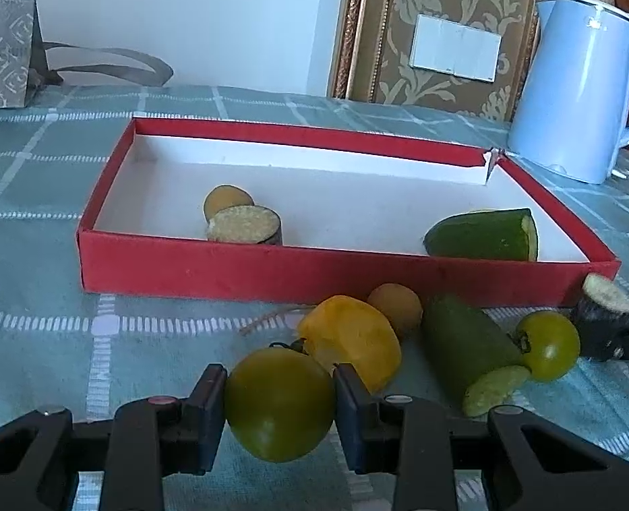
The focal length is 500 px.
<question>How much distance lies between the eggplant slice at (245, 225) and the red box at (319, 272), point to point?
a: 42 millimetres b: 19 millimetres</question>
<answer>a</answer>
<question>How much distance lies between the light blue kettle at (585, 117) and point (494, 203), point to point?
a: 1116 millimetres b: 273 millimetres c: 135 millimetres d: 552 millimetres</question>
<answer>b</answer>
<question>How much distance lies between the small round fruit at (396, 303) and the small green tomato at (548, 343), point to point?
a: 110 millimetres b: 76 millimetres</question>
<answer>b</answer>
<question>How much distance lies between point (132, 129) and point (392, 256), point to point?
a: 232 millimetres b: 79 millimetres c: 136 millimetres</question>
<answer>a</answer>
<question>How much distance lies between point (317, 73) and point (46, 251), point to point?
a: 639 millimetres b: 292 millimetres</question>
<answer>a</answer>
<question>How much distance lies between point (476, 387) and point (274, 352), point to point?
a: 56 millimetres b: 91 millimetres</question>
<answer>b</answer>
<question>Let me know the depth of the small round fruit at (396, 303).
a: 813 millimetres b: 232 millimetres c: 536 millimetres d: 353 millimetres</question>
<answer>b</answer>
